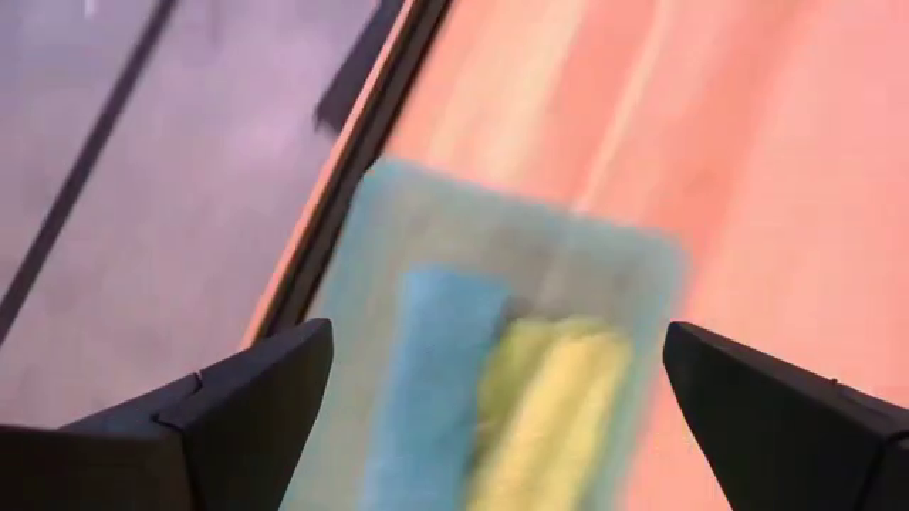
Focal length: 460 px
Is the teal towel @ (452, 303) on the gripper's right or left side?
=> Left
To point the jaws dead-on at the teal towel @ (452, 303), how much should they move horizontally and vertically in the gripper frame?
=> Left 1.5 cm; down 7.7 cm
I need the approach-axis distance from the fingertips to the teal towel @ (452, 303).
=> Roughly 18.4 cm
